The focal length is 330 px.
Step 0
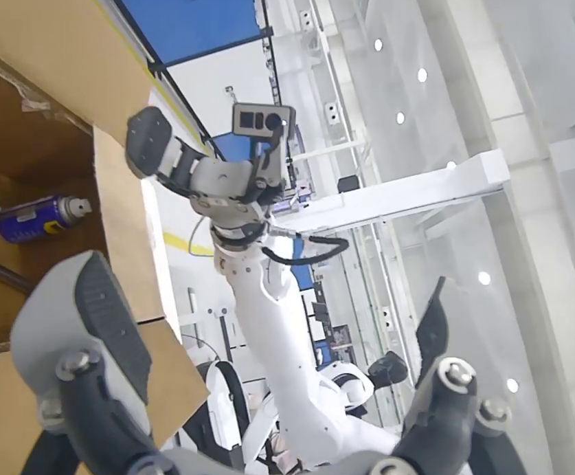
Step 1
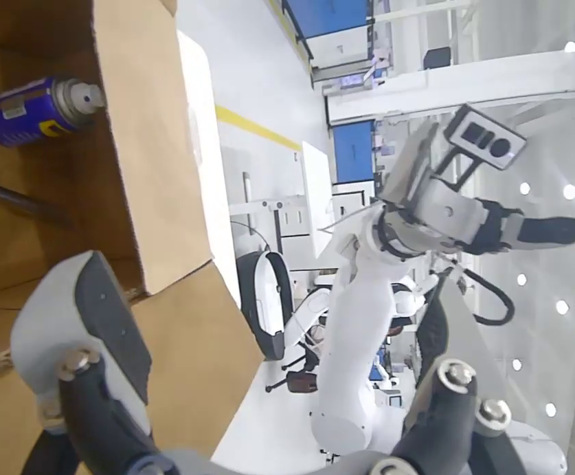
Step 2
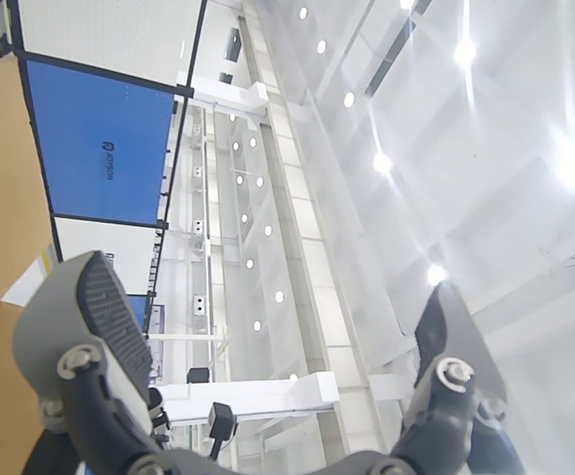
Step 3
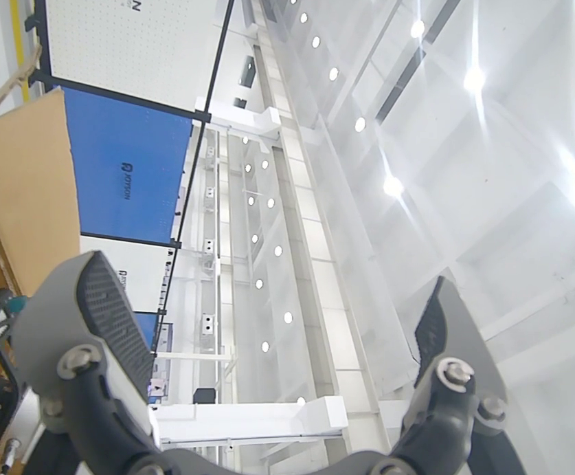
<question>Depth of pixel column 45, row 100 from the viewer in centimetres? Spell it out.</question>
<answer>thirty-two centimetres</answer>
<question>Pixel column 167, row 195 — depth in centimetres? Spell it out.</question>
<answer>two hundred eighty-two centimetres</answer>
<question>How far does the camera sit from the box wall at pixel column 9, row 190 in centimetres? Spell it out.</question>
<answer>thirty-two centimetres</answer>
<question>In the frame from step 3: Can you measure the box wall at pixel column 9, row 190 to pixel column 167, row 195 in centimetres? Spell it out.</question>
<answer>two hundred sixty-three centimetres</answer>
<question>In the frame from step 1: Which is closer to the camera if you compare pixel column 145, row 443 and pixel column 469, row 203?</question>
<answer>pixel column 145, row 443</answer>
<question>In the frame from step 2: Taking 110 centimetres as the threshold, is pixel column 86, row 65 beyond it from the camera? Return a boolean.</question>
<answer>true</answer>
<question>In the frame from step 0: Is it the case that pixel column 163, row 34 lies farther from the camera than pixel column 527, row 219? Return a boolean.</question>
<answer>false</answer>
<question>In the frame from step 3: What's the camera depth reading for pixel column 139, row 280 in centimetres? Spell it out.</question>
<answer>three hundred sixty-three centimetres</answer>
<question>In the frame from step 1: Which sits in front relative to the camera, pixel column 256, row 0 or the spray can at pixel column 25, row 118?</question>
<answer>the spray can at pixel column 25, row 118</answer>
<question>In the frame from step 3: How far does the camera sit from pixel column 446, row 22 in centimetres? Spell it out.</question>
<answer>five hundred four centimetres</answer>
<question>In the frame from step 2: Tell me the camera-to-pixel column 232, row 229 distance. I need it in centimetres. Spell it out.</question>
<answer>eight hundred thirty-five centimetres</answer>
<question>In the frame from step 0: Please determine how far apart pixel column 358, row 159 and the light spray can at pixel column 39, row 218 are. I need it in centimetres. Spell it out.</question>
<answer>six hundred eighty-eight centimetres</answer>
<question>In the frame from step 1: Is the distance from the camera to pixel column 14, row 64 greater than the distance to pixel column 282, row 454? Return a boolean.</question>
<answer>false</answer>
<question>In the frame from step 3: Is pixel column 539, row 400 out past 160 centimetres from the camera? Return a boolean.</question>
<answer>true</answer>
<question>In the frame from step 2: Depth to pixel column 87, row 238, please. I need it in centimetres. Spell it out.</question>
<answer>three hundred eighteen centimetres</answer>
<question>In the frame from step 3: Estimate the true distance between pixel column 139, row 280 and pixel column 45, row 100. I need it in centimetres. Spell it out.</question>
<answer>three hundred sixty-six centimetres</answer>
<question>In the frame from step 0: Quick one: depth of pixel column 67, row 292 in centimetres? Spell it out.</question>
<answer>eight centimetres</answer>
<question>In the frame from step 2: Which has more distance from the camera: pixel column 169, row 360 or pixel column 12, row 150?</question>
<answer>pixel column 169, row 360</answer>
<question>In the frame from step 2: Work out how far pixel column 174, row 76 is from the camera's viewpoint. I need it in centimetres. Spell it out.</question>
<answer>two hundred twenty-two centimetres</answer>
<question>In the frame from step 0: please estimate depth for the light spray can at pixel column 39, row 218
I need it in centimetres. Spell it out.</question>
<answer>thirty-seven centimetres</answer>
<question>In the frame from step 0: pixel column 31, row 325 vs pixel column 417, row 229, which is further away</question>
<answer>pixel column 417, row 229</answer>
